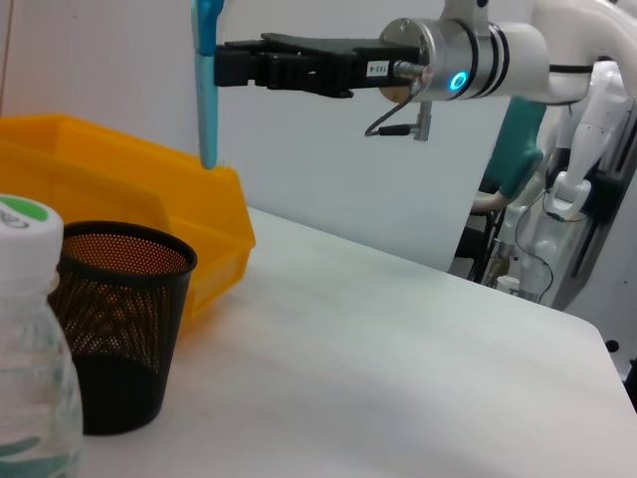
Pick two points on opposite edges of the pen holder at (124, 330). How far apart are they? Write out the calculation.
Actual span ≈ 13.0 cm
Edge pixels: (89, 434), (135, 225)
Apparent span = √((135 − 89)² + (434 − 225)²) = 214 px
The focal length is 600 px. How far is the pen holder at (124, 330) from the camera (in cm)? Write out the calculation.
Depth = focal length × actual span ÷ apparent span = 600 × 13.0 ÷ 214 = 36.4 cm
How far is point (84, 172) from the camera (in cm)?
43.4
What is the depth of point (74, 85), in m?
0.59
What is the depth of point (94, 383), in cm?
34.3
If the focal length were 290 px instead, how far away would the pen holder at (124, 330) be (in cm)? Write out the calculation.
Depth = focal length × actual span ÷ apparent span = 290 × 13.0 ÷ 214 = 17.6 cm
